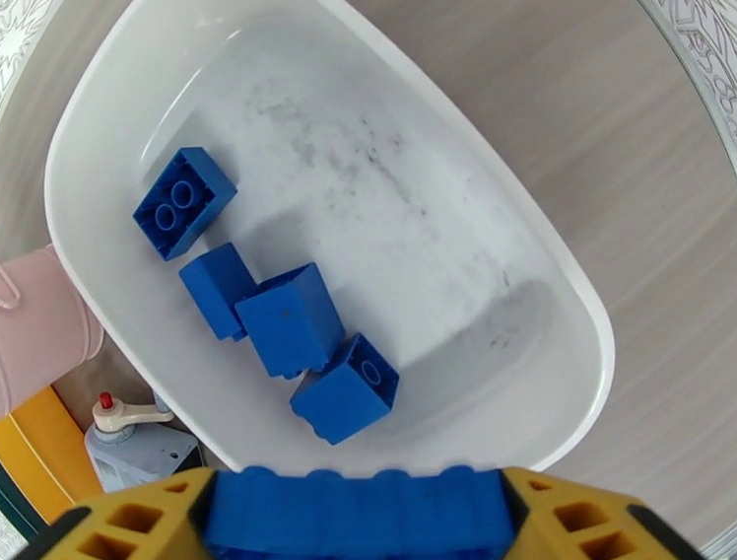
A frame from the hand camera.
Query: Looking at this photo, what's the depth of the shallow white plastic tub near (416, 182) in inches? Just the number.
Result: 6.9
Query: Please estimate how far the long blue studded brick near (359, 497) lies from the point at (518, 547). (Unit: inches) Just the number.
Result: 1.4
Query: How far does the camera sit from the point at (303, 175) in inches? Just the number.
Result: 7.2
